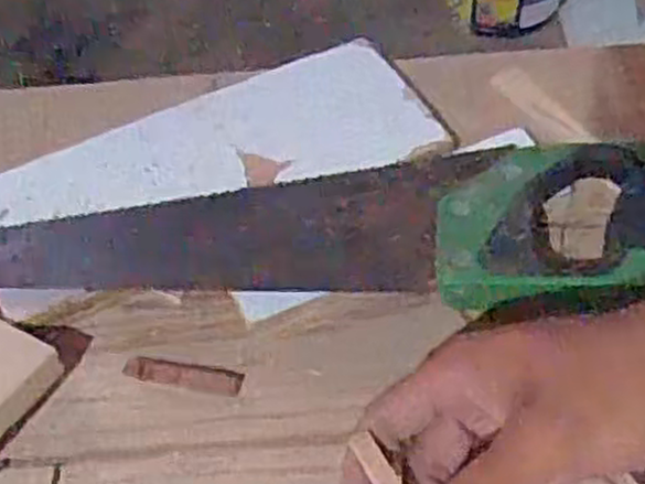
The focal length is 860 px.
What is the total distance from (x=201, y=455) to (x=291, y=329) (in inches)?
3.36

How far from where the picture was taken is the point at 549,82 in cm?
58.4

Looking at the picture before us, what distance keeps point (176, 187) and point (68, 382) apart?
0.443 ft

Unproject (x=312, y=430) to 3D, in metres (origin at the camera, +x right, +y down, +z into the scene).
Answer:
(-0.005, 0.097, 0.445)

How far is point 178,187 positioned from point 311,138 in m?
0.09

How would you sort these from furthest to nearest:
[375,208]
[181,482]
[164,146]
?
[164,146] > [375,208] > [181,482]

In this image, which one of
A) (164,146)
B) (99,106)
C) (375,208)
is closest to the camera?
(375,208)

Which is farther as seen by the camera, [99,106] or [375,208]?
[99,106]

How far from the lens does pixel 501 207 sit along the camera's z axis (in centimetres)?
47.6

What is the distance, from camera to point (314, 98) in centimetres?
55.8

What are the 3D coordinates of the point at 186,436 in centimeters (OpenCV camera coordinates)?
(-7.0, 10.1, 44.6)

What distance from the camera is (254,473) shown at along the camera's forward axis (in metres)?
0.43

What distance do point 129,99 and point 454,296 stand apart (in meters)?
0.31

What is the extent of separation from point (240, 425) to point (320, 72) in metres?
0.25

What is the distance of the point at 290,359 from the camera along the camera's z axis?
1.535ft

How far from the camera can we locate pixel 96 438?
448mm

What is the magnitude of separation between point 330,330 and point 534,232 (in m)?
0.12

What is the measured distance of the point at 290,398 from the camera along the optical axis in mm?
455

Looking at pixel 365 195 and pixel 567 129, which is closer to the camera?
pixel 365 195

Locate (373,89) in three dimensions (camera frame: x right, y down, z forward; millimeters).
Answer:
(33, -100, 564)

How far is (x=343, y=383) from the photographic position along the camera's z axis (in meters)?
0.46

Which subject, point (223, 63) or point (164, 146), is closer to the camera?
point (164, 146)

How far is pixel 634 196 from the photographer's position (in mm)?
495
